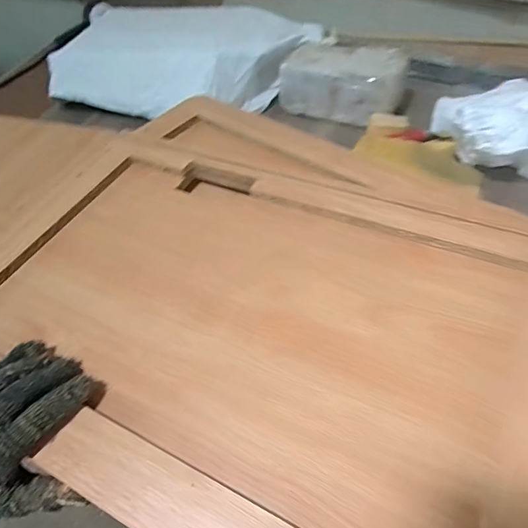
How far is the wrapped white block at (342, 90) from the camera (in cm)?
79.5
